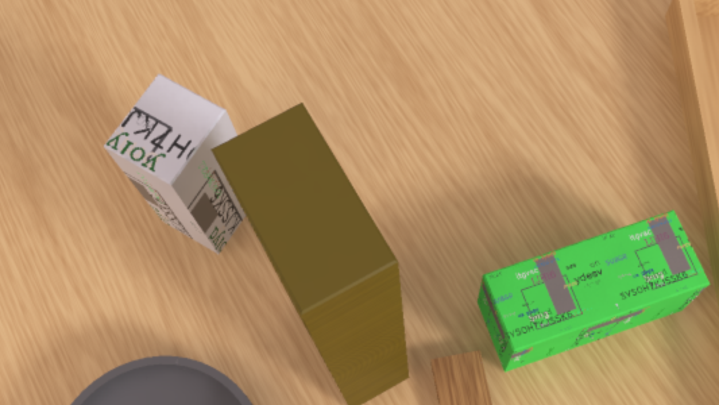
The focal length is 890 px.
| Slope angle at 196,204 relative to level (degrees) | 90 |
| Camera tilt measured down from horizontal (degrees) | 68 |
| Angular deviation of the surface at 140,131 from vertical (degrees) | 90 |
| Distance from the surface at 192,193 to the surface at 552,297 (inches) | 6.4 |
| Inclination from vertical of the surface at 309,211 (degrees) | 90 |
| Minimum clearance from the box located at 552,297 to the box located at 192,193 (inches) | 4.8 |
